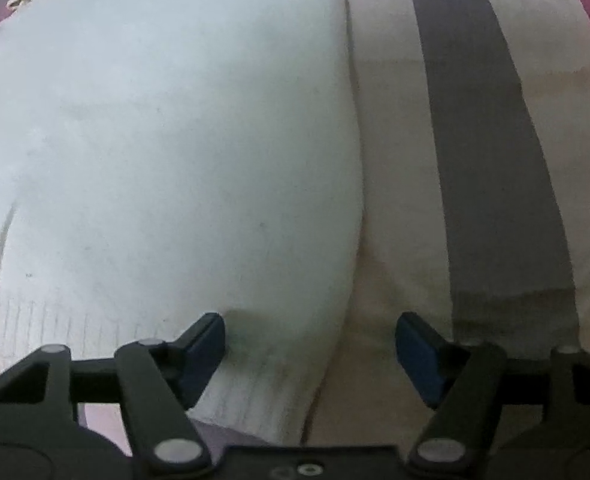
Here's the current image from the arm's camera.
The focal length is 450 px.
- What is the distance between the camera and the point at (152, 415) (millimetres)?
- about 66 millimetres
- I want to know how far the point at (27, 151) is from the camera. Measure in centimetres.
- about 24.0 centimetres
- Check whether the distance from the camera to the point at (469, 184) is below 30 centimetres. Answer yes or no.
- yes
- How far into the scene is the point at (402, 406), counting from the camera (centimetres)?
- about 14.1 centimetres
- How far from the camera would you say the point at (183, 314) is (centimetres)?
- about 17.1 centimetres
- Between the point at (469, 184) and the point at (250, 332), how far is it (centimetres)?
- about 10.5 centimetres
